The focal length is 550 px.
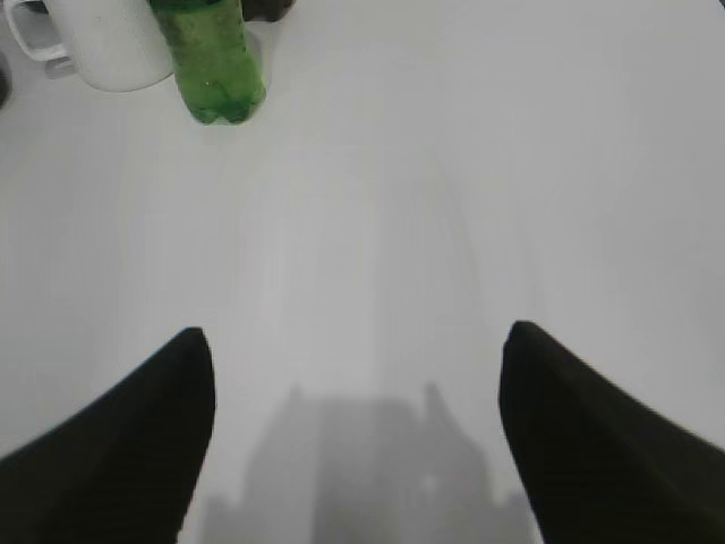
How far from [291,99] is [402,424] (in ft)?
0.83

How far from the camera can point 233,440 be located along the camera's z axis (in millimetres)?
272

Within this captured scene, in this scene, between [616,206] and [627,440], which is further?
[616,206]

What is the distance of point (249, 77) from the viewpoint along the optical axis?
1.276 ft

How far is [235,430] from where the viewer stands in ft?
0.90

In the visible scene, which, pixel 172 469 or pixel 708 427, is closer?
pixel 172 469

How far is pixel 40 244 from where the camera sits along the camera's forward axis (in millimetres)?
347

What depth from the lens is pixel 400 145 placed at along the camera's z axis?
0.38m

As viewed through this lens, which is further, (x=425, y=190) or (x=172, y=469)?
(x=425, y=190)

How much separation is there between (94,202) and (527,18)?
1.157 ft

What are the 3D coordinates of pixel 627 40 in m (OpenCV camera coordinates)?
(0.198, -0.159, 0.423)

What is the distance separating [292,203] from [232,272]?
0.196ft

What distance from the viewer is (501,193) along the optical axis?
347 mm

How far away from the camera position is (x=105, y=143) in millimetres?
395

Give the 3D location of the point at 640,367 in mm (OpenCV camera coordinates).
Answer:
(137, 58, 279)

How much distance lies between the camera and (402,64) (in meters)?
0.43

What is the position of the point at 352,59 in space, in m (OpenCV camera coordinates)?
(-0.010, -0.149, 0.434)

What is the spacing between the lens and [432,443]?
0.27m

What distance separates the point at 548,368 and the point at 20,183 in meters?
0.39

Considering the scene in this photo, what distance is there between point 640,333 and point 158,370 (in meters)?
0.26

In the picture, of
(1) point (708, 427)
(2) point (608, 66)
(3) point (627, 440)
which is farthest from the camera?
(2) point (608, 66)

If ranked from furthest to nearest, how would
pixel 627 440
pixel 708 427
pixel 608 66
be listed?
pixel 608 66 → pixel 708 427 → pixel 627 440

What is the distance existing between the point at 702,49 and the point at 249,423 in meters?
0.41
